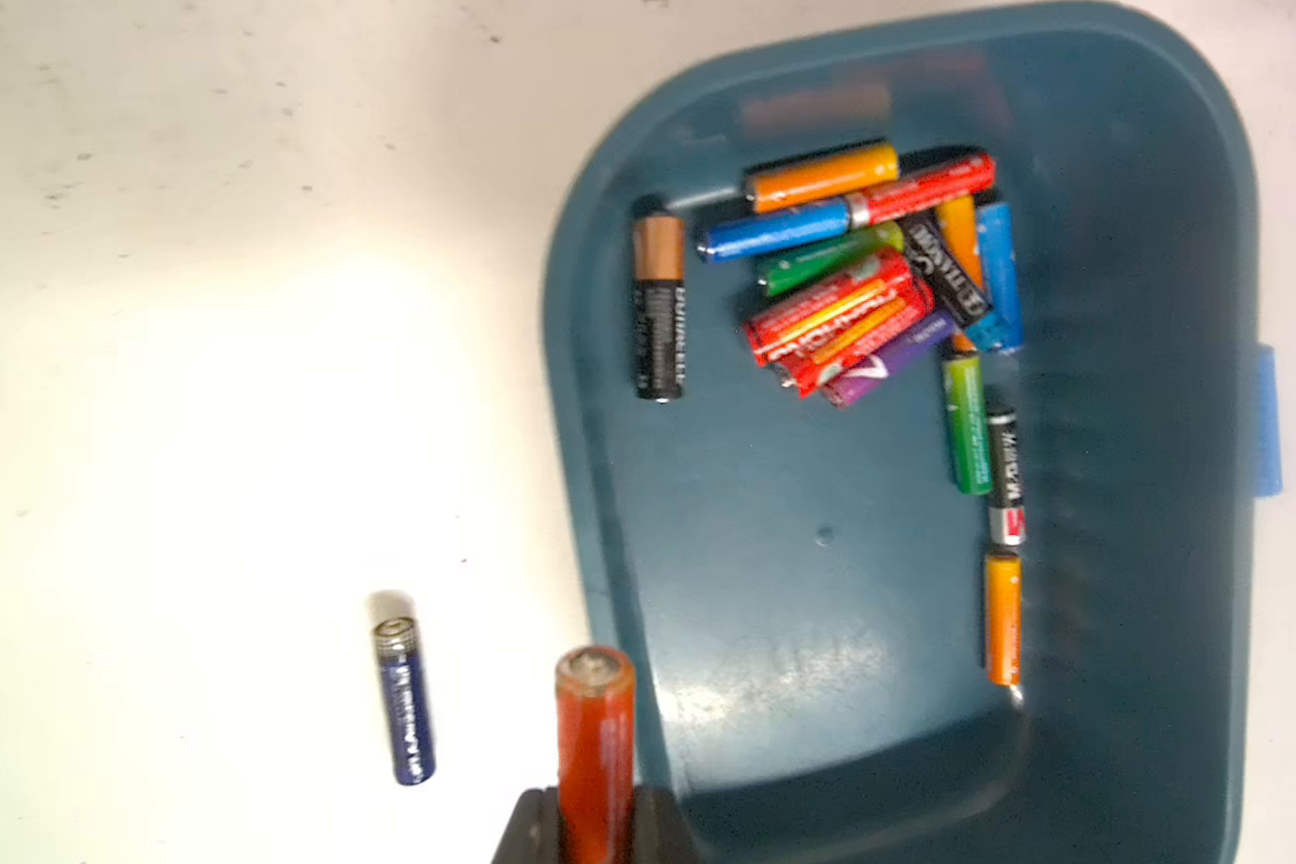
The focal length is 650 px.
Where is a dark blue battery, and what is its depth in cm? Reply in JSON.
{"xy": [404, 701], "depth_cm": 19.7}
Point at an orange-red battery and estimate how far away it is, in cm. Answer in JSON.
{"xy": [595, 743], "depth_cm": 8.2}
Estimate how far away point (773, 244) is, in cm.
18.8
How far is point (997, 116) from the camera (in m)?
0.180
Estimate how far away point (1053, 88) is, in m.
0.160
